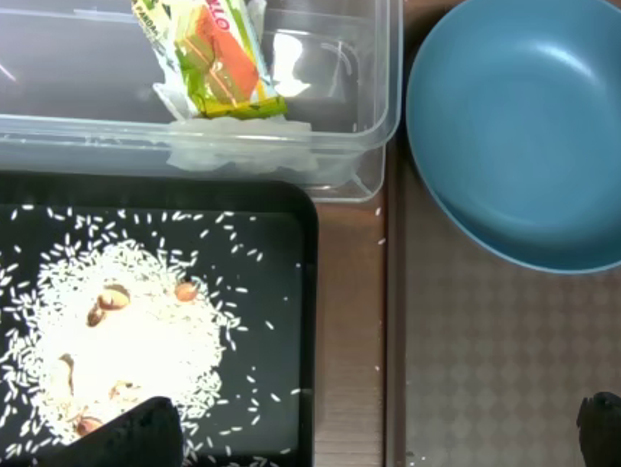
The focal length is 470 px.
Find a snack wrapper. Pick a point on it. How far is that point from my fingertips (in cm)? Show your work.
Where the fingertips would meet: at (373, 419), depth ≈ 9.5 cm
Snack wrapper: at (195, 23), depth ≈ 25.1 cm
Ahead = object depth - fingertip depth = 25.1 - 9.5 = 15.6 cm
Right of the fingertips ≈ -9.7 cm
Down from the fingertips ≈ -15.7 cm
Distance = √(ahead² + right² + down²) = √(15.6² + (-9.7)² + (-15.7)²) = 24.2 cm
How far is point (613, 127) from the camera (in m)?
0.353
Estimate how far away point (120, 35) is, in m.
0.328
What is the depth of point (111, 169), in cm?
27.5
